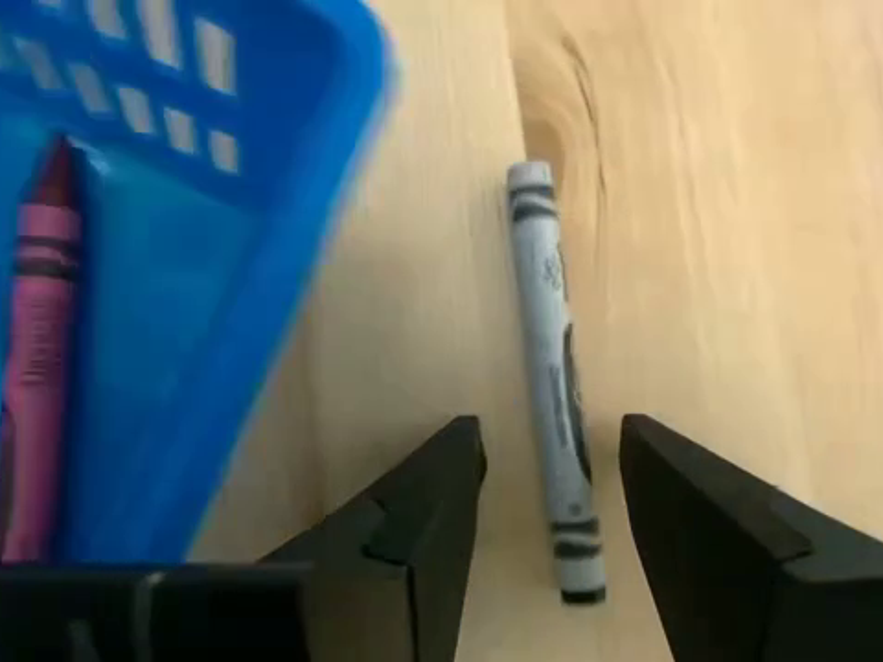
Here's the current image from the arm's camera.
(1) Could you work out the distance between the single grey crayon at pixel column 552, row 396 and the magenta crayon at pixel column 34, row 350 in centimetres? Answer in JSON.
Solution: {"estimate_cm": 7.9}
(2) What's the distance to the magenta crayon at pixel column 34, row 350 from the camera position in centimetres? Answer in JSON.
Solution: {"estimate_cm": 8.8}
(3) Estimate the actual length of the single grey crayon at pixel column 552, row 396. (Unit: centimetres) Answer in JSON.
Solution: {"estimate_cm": 7.4}
